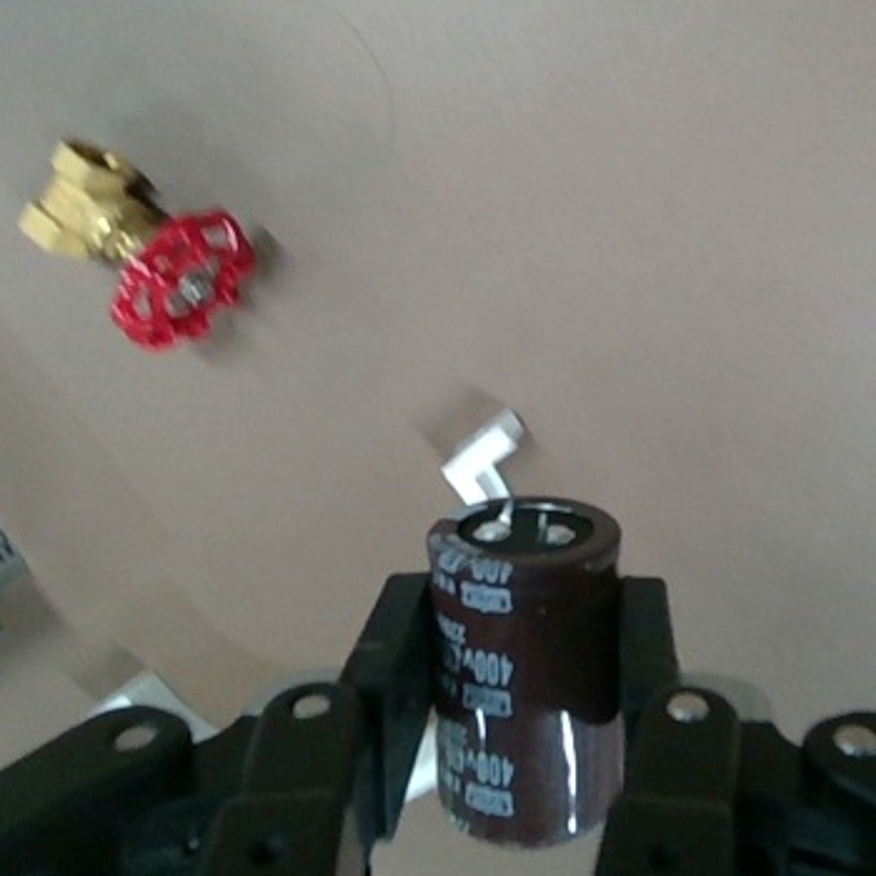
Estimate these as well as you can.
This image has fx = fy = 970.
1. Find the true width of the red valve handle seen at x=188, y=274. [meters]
About 0.048 m.
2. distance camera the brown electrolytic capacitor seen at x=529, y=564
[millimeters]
About 135 mm.
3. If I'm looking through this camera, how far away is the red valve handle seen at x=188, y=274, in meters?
About 0.307 m.
